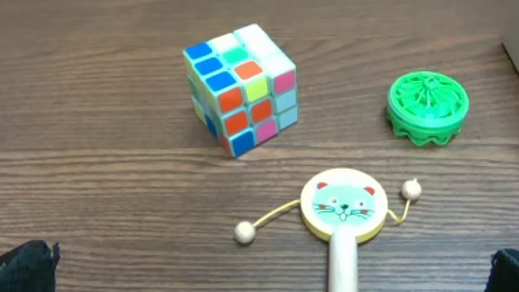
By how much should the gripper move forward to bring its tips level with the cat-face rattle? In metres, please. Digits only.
0.138
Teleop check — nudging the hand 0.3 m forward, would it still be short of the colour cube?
No.
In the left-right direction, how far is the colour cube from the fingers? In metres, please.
left: 0.021
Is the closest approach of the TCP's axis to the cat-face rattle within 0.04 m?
No.
